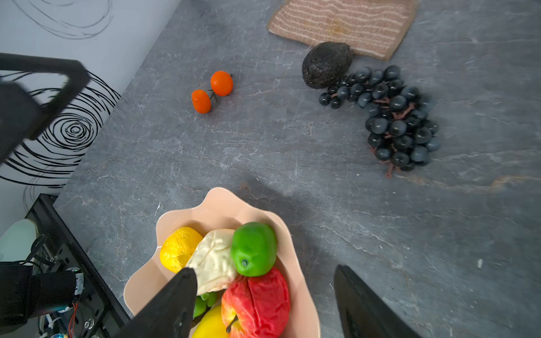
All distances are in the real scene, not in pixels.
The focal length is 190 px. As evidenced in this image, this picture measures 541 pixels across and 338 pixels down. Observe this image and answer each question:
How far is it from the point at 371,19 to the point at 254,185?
328mm

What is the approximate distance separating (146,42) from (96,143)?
325mm

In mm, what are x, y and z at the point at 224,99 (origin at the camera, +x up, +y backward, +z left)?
(131, -391, 82)

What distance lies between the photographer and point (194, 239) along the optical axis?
0.852 ft

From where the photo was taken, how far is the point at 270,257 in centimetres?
19.4

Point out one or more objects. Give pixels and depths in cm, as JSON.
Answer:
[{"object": "lime", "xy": [253, 248], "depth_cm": 18.5}]

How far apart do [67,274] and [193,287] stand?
44.1 centimetres

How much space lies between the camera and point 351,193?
0.26m

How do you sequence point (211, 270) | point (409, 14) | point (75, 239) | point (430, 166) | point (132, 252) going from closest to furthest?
point (211, 270), point (430, 166), point (409, 14), point (132, 252), point (75, 239)

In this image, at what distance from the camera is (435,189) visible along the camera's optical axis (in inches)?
9.01

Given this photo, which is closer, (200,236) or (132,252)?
(200,236)

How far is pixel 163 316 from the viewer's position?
65mm

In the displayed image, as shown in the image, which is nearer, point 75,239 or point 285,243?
point 285,243

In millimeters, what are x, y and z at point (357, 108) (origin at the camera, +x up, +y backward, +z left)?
(85, -291, -143)

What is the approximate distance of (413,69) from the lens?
11.00 inches

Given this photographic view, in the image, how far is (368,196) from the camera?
0.25 m

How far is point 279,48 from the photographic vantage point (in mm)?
381

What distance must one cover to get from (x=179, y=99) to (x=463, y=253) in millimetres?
530
